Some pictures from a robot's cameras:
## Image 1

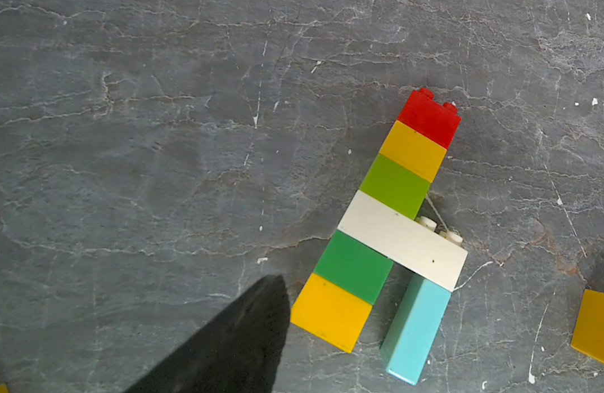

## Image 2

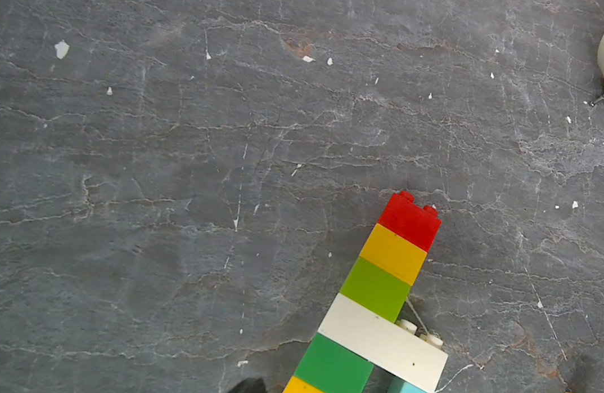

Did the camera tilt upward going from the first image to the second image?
yes
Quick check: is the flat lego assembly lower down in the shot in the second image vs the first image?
yes
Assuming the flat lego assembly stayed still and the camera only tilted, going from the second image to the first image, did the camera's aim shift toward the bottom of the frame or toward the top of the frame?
toward the bottom of the frame
